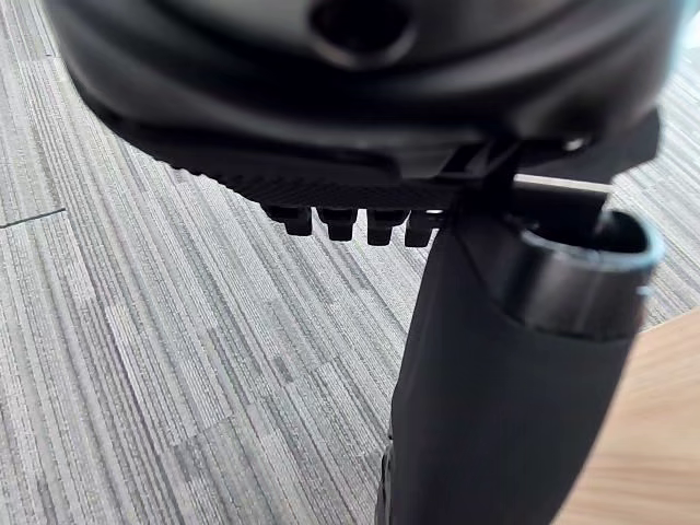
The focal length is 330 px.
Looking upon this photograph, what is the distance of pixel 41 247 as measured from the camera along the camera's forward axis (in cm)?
53.4

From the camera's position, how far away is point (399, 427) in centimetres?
6.9

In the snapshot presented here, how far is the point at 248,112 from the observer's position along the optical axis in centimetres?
4.6

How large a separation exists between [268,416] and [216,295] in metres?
0.219

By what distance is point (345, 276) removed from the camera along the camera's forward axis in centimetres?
62.6

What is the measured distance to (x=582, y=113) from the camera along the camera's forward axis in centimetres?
4.2

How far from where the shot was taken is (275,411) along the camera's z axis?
0.490 m

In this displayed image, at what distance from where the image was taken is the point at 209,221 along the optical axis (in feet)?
2.046

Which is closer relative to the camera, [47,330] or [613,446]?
[613,446]

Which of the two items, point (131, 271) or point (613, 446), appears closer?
point (613, 446)

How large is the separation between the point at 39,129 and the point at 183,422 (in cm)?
66.8

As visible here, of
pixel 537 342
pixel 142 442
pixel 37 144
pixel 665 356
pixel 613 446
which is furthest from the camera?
pixel 37 144

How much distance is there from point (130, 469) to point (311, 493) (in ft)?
0.781

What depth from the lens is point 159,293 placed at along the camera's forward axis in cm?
54.0

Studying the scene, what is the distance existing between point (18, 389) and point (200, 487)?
28.5cm

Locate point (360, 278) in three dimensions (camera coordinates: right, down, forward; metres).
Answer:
(-0.008, 0.000, 0.630)

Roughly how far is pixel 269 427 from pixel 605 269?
20.40 inches

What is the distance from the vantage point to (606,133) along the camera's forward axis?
44 millimetres

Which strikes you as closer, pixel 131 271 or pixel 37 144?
pixel 131 271

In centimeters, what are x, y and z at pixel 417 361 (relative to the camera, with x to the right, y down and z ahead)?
(1.0, 1.6, 6.4)

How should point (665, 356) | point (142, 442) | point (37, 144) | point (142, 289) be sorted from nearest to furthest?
point (665, 356), point (142, 442), point (142, 289), point (37, 144)

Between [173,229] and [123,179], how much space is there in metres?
0.153

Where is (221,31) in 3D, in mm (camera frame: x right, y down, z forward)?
(-17, -30, 40)
